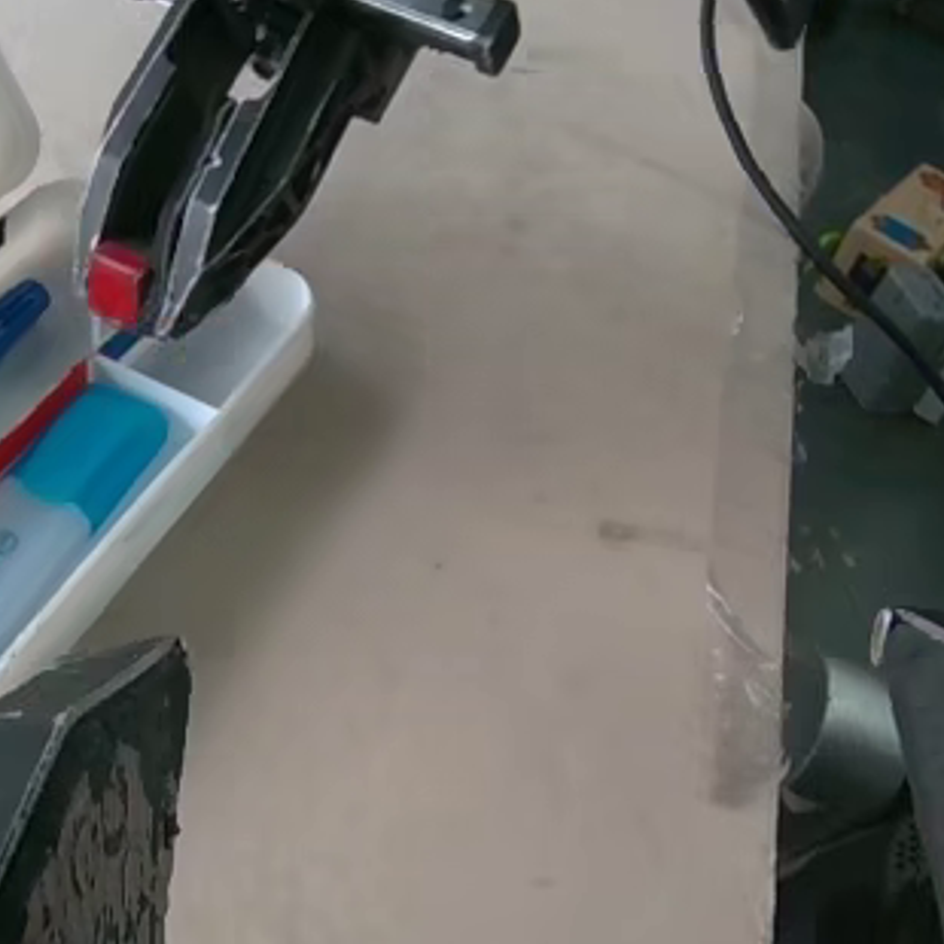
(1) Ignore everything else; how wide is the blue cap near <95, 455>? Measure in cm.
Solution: It's about 2.4 cm across.
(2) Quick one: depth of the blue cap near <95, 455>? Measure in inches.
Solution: 10.9 in from the camera.
